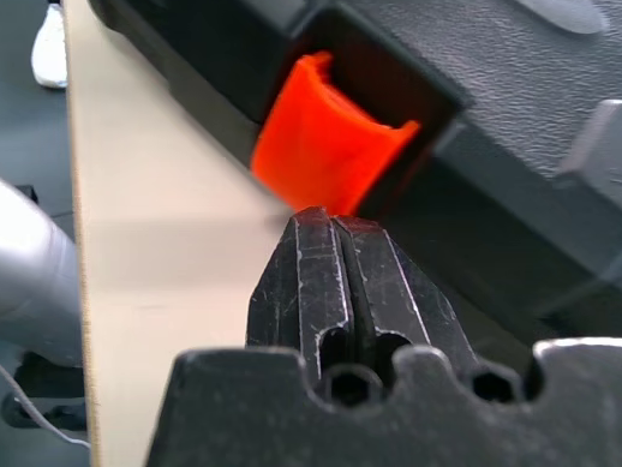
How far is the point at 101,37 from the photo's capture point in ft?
0.63

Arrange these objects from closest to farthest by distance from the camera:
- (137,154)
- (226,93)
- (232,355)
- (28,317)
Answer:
1. (232,355)
2. (226,93)
3. (137,154)
4. (28,317)

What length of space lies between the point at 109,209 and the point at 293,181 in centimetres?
7.4

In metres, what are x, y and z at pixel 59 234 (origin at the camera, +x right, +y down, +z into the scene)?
(-0.211, 0.001, 0.388)

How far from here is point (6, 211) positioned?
13.27 inches

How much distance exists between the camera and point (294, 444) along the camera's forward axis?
0.05m

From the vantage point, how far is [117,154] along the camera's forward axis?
0.547ft

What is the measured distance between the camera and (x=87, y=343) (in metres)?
0.14

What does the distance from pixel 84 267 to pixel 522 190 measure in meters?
0.13

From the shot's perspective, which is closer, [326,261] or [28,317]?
[326,261]

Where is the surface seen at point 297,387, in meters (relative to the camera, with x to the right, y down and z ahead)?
(-0.002, 0.017, 0.053)

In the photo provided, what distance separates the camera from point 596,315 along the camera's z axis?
90 millimetres

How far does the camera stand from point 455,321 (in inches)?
2.66

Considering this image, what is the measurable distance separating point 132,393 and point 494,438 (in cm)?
11.0

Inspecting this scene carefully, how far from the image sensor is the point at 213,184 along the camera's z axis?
16.8cm

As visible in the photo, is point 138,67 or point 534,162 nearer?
point 534,162

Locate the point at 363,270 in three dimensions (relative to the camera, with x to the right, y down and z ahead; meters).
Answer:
(0.008, 0.006, 0.073)

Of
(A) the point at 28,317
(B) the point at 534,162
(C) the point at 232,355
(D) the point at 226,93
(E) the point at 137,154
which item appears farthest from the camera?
(A) the point at 28,317

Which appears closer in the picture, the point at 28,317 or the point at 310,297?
the point at 310,297

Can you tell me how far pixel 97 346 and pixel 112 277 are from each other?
0.070 ft

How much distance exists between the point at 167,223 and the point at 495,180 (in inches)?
4.26

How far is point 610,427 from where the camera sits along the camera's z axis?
0.05 meters

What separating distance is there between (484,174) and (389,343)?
4.1 centimetres
